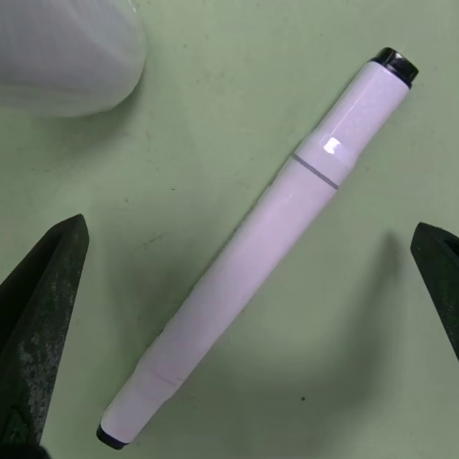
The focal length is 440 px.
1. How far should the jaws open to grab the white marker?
1.6 centimeters
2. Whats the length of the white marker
15.1 centimeters
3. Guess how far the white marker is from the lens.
12.8 centimeters
